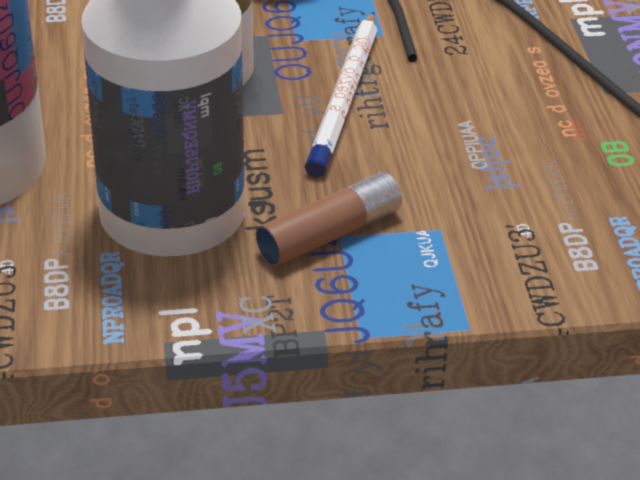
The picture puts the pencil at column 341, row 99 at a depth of 75 centimeters.
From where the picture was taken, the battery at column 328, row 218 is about 67 centimeters away.
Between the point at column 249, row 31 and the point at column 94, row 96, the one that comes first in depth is the point at column 94, row 96.
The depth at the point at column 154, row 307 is 65 centimeters.
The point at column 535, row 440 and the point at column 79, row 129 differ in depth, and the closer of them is the point at column 79, row 129.
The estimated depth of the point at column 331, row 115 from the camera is 74 centimeters.
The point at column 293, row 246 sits 66 centimeters from the camera.
